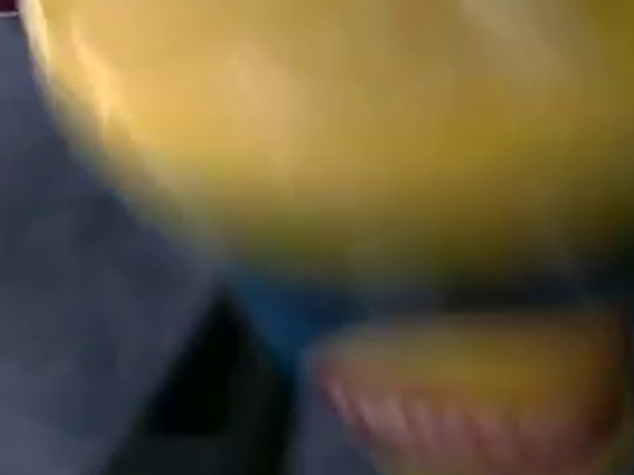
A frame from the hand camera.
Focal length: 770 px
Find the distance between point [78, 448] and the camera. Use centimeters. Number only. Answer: 26.4
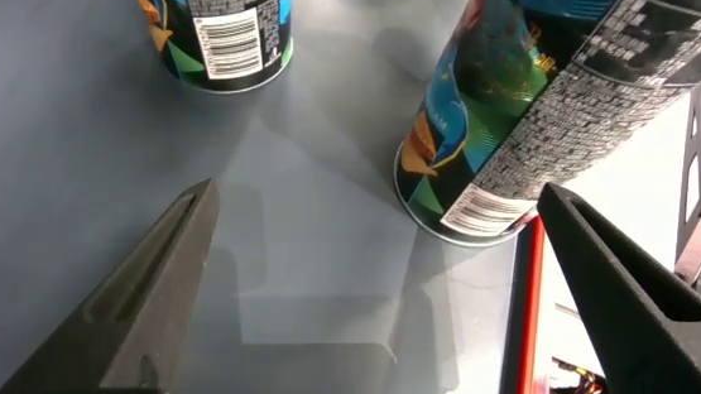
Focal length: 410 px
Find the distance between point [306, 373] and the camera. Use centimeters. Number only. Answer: 14.7
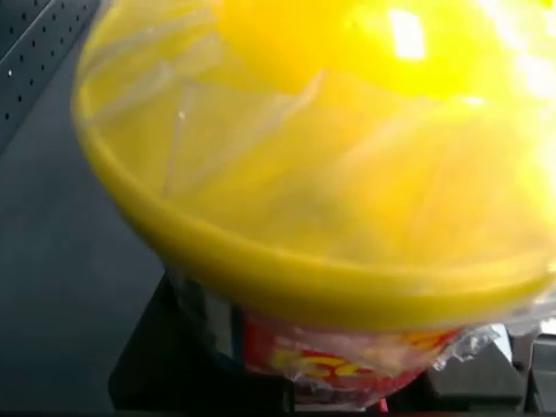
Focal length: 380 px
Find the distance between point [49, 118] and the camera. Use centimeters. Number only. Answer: 34.4
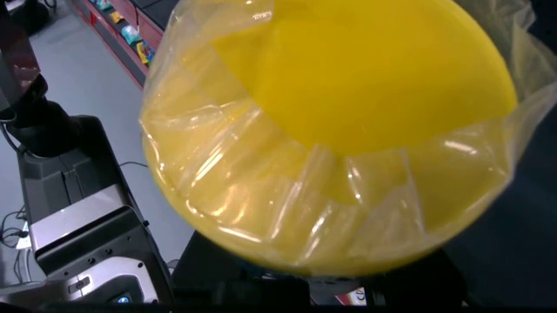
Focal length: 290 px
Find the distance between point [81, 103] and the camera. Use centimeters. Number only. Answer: 170.6
